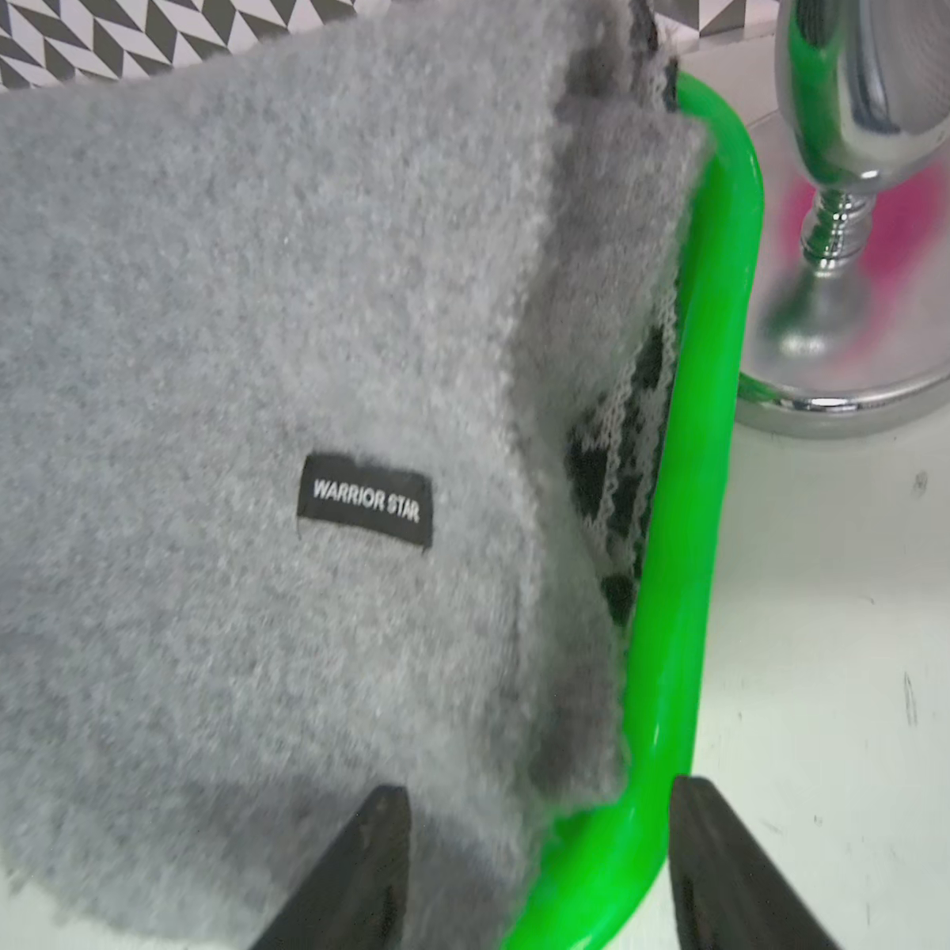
Before I do anything, I need to know how wide the black label is. Roughly is fine. Reply in plain English.

The true width of the black label is 16 mm.

please estimate depth for the black label
Roughly is fine. Reply in plain English.

Measured from the camera, the black label is 142 mm away.

